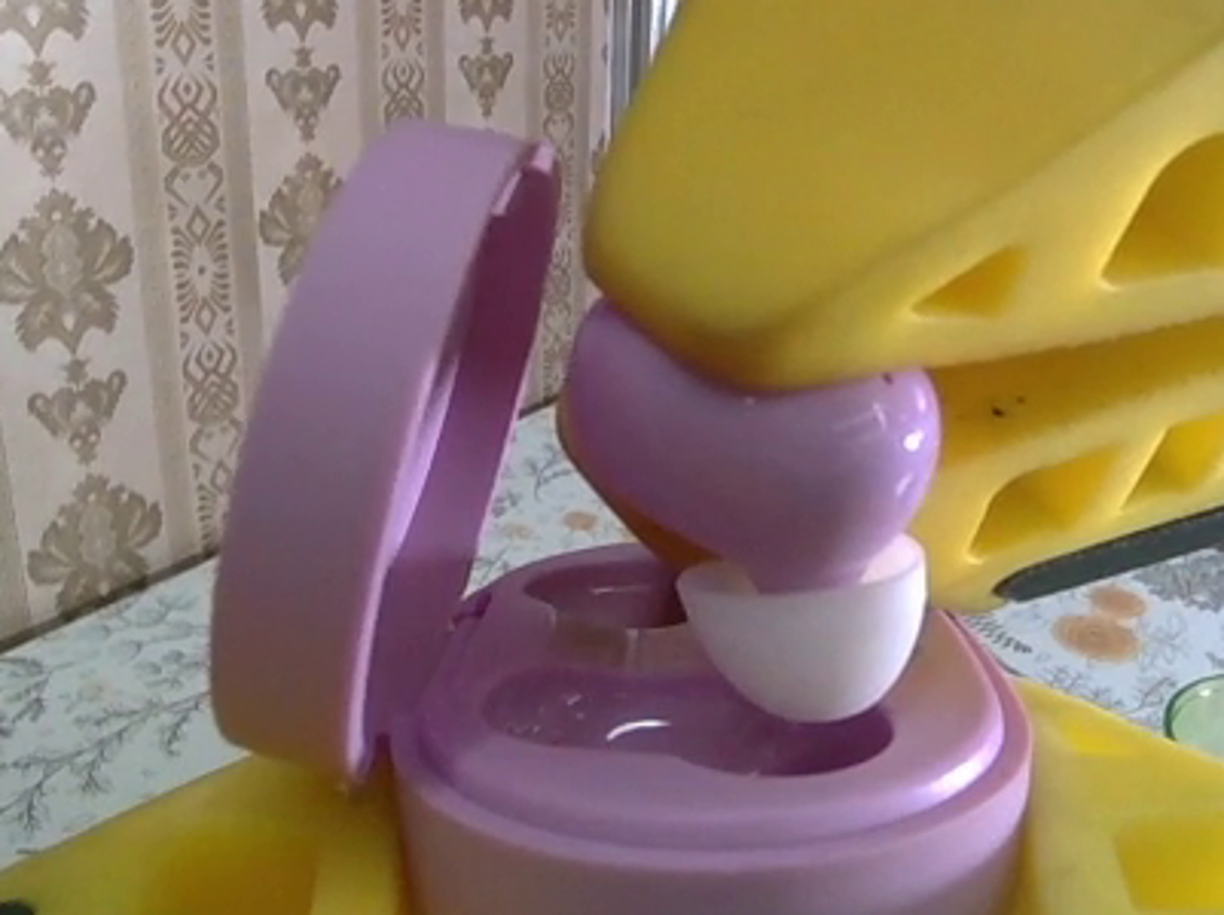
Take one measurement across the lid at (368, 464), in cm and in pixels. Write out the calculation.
Actual size ≈ 3.5 cm
Opposite edges: (285, 757), (464, 130)
Size in pixels = √((464 − 285)² + (757 − 130)²) = 652 px
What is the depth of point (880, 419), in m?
0.06
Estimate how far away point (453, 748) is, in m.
0.06
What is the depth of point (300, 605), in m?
0.06
